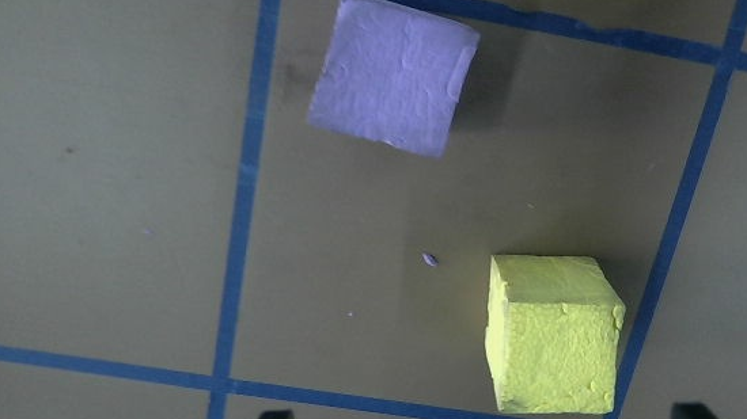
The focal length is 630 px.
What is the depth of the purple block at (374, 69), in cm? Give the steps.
Physical span ≈ 5.9 cm
Endpoints: (326, 56), (461, 94)
Span in pixels = √((461 − 326)² + (94 − 56)²) = 140 px
Distance from the camera = focal length × physical span / span in pixels = 630 × 5.9 / 140 = 26.6 cm
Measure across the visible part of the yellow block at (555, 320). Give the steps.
Physical span ≈ 8.4 cm
Endpoints: (554, 413), (556, 256)
Span in pixels = √((556 − 554)² + (413 − 256)²) = 157 px
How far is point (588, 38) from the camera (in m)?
0.32
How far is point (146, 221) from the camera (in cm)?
34.0
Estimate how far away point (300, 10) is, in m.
0.31
